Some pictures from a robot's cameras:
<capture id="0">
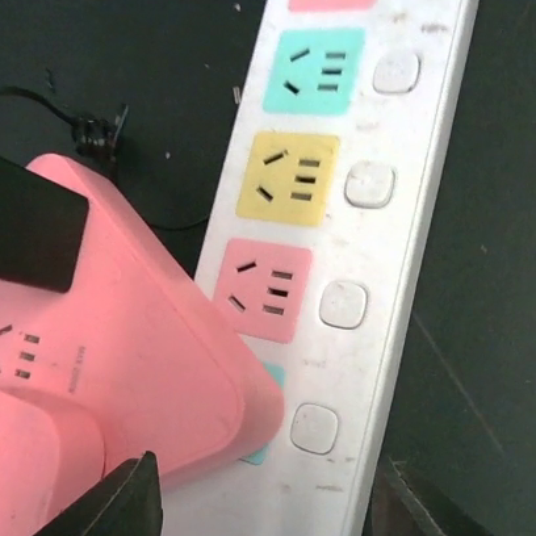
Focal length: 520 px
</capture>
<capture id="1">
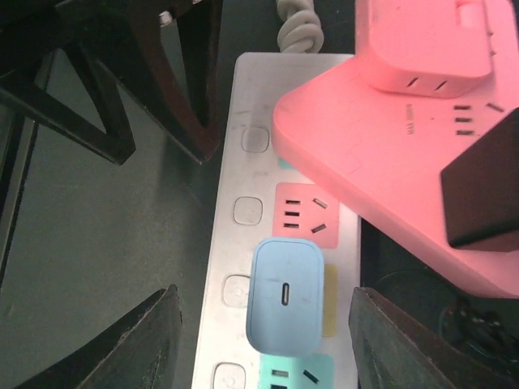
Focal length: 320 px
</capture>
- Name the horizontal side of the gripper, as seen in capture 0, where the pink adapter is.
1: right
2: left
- 2: left
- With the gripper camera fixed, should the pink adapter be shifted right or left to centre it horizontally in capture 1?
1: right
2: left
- 2: left
